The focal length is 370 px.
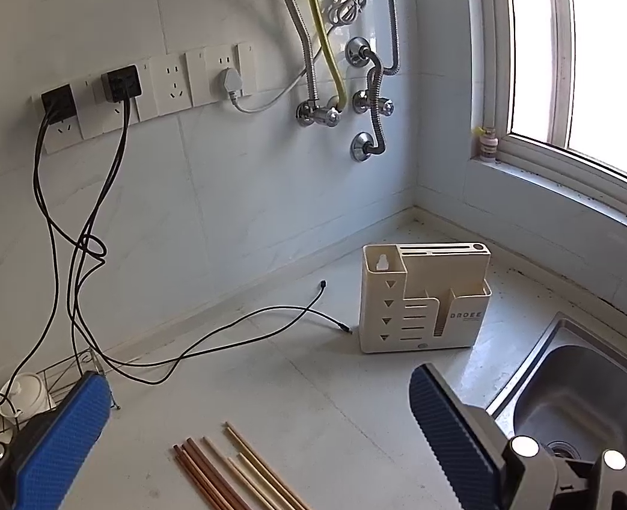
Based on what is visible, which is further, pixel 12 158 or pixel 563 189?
pixel 563 189

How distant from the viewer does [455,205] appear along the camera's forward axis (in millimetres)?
881

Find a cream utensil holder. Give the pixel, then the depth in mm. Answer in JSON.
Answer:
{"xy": [424, 299], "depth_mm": 539}

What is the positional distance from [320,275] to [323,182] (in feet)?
0.658

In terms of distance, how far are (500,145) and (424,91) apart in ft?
0.731

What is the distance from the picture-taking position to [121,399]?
52.8 cm

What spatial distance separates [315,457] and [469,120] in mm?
743

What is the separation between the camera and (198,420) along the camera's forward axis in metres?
0.502

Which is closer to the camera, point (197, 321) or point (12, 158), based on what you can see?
point (12, 158)

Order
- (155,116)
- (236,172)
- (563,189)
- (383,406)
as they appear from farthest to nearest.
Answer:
1. (563,189)
2. (236,172)
3. (383,406)
4. (155,116)

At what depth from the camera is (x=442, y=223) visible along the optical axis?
92.8 centimetres

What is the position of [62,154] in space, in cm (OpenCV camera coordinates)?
(-33.6, -14.3, 40.5)

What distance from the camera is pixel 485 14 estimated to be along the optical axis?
0.636 meters

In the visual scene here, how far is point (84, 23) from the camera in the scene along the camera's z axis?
34.5 centimetres

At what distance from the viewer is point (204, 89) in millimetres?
495

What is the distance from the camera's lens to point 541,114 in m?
0.689

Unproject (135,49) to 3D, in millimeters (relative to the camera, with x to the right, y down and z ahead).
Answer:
(-233, -290, 409)

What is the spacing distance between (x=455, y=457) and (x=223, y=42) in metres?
0.579
